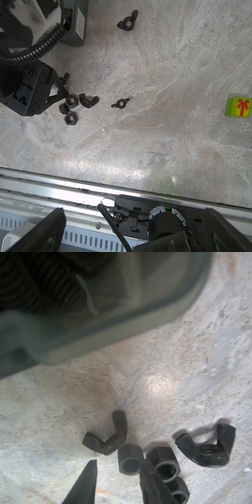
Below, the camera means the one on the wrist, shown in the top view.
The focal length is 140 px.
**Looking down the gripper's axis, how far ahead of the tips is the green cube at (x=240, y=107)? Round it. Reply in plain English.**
The approach depth from the fingertips to the green cube at (x=240, y=107) is about 6 in.

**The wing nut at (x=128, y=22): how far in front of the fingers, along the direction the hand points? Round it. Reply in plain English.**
In the pointing direction, the distance still to close between the jaws and the wing nut at (x=128, y=22) is 10 in.

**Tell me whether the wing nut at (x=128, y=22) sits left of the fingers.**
Yes.

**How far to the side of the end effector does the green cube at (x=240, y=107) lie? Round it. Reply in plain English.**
The left-right offset of the green cube at (x=240, y=107) with respect to the end effector is 7 in right.

